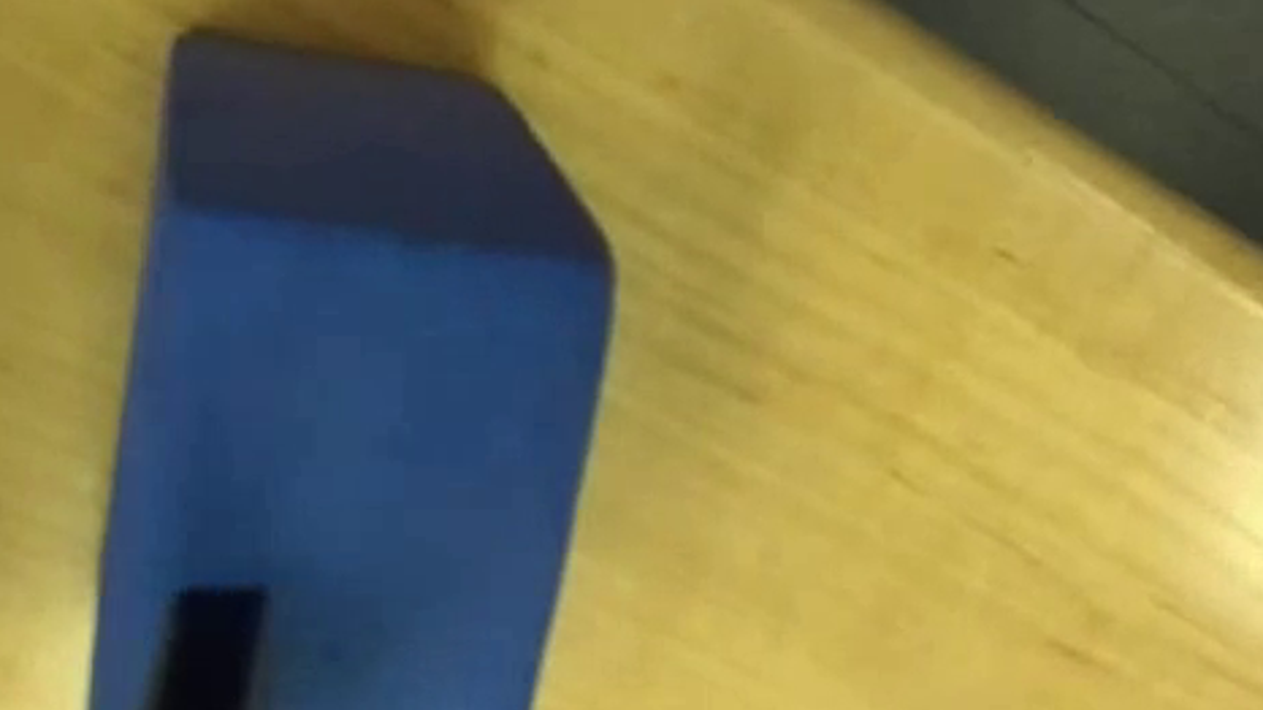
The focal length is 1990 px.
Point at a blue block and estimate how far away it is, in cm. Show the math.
Pixel: (383, 407)
Edge pixels: (116, 478), (566, 542)
Span in the image = sqrt((566 - 116)^2 + (542 - 478)^2) = 455 px
Physical span: about 3.7 cm
Distance from the camera = focal length * physical span / span in the image = 1990 * 3.7 / 455 = 16.2 cm
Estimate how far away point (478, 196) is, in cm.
16.7
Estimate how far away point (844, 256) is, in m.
0.24
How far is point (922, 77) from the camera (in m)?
0.23
